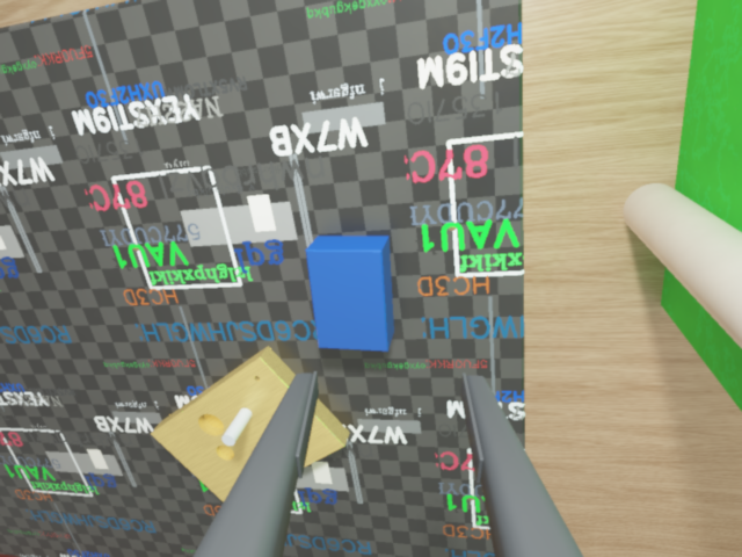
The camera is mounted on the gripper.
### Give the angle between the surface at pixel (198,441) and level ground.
0 degrees

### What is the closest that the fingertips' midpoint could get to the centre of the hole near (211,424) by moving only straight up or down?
224 millimeters

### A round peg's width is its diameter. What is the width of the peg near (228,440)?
10 millimeters

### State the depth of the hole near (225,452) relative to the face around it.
4 millimeters

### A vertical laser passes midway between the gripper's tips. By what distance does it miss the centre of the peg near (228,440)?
190 millimeters

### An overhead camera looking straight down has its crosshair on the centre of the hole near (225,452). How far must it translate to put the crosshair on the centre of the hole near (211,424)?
29 millimeters

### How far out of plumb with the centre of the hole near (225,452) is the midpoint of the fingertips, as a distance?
238 millimeters

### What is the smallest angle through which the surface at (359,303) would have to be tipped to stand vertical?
90 degrees

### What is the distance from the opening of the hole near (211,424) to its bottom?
8 millimeters

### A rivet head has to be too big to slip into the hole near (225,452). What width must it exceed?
16 millimeters

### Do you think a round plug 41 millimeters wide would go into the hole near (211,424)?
no

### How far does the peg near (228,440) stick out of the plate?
29 millimeters

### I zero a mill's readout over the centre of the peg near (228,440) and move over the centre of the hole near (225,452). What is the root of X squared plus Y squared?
50 millimeters

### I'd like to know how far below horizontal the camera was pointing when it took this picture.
63 degrees

